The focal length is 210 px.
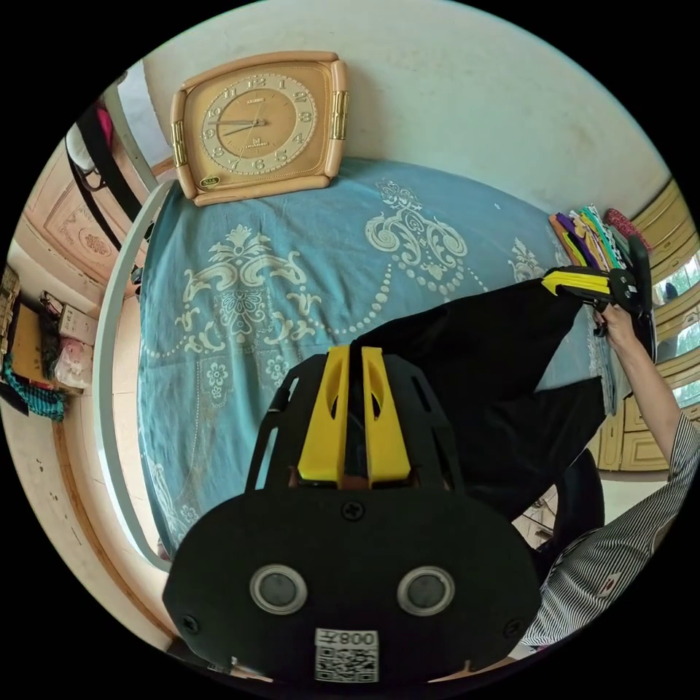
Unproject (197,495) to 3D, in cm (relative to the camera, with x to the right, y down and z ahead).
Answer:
(-36.1, 32.5, 32.6)

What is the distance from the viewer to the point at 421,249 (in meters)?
0.535

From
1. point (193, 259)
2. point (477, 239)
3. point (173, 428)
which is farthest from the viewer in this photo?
point (477, 239)

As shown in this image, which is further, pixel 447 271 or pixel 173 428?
pixel 447 271

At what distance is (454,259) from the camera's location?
1.795 feet

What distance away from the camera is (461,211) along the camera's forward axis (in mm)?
599

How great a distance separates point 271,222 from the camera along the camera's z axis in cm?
49.1

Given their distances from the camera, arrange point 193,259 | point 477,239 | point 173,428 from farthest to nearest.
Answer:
point 477,239 > point 193,259 > point 173,428

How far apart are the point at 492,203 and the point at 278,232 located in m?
0.942

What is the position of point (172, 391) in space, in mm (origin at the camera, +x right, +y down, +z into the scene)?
(-426, 84, 369)

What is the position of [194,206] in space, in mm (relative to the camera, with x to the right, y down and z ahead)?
(-545, -513, 463)

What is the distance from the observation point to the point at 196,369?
391 mm

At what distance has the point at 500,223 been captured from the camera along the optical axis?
0.630 meters

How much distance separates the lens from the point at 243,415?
0.385 meters

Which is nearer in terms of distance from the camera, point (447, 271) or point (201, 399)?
point (201, 399)

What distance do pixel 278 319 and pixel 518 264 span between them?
0.877 meters

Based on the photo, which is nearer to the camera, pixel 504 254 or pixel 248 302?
pixel 248 302

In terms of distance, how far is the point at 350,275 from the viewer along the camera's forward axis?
0.487 meters

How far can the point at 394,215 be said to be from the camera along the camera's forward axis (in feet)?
1.807

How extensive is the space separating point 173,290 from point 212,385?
299 millimetres

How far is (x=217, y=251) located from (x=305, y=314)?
0.333 metres

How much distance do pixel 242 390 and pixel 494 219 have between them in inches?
42.24

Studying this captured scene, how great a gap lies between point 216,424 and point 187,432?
0.088 m
